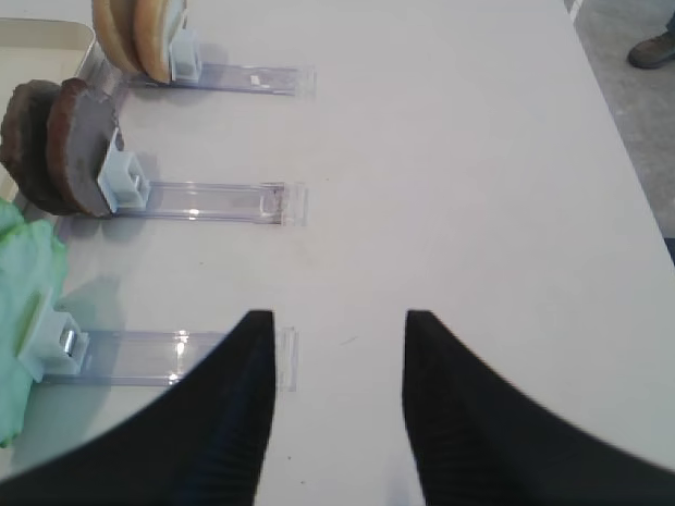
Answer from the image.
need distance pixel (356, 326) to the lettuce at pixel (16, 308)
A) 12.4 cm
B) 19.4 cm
B)
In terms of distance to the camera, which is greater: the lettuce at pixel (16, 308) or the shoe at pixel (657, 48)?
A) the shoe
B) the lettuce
A)
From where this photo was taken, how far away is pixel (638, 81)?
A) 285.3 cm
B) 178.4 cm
B)
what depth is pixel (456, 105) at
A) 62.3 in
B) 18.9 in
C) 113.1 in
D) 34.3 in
B)
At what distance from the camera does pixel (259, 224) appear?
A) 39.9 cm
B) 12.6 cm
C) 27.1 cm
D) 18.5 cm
A)
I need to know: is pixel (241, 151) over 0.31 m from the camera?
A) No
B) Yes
B)
